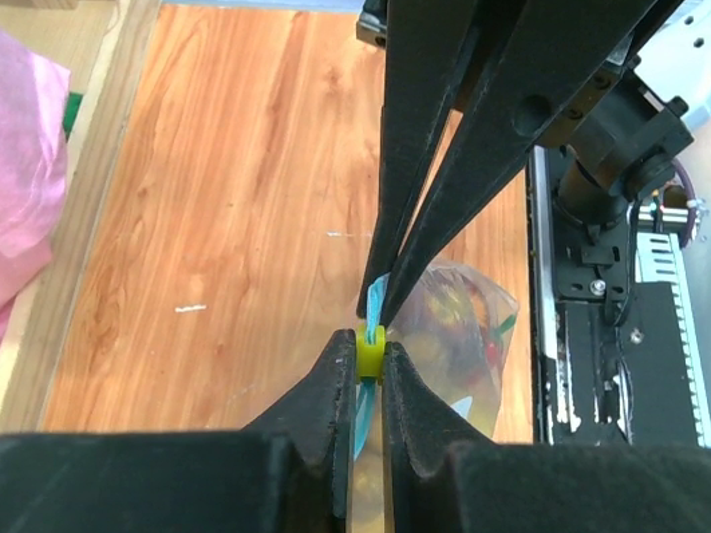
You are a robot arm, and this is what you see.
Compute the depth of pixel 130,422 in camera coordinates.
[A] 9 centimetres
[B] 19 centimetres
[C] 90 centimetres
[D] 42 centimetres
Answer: D
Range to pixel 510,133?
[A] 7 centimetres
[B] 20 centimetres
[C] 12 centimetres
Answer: C
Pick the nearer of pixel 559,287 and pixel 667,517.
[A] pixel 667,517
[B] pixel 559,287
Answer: A
